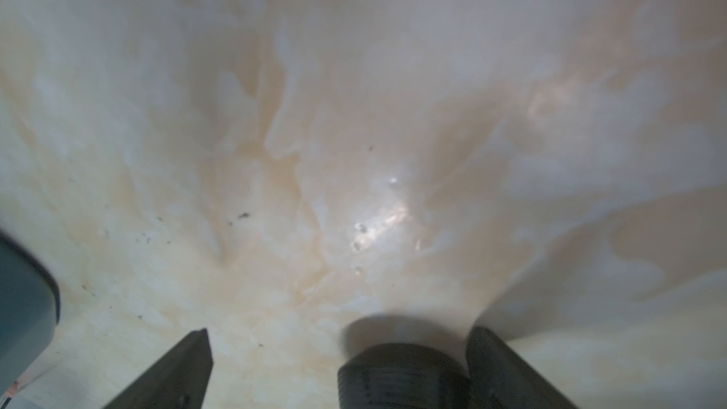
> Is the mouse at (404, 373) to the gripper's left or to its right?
right
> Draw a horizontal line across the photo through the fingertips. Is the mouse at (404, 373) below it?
yes
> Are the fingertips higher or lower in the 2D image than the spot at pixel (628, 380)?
higher
